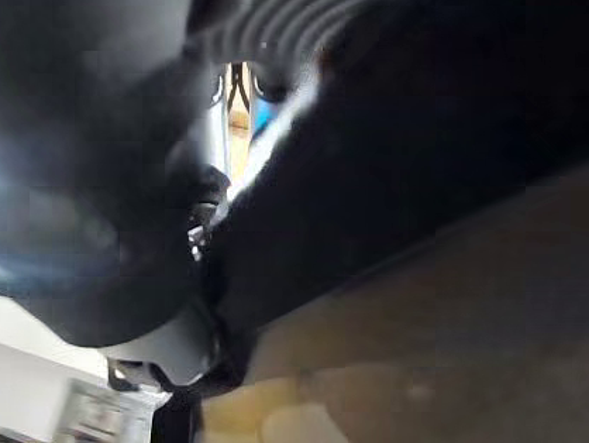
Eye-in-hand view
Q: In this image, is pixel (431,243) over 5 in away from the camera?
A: no
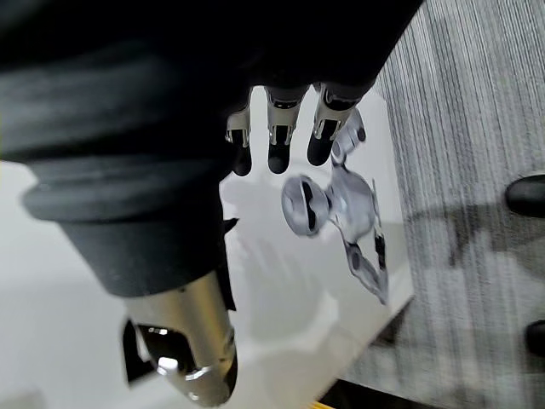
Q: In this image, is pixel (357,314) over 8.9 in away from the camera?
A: yes
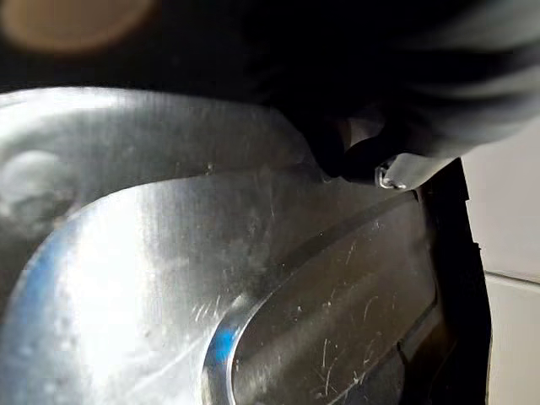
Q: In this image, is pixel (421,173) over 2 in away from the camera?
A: yes
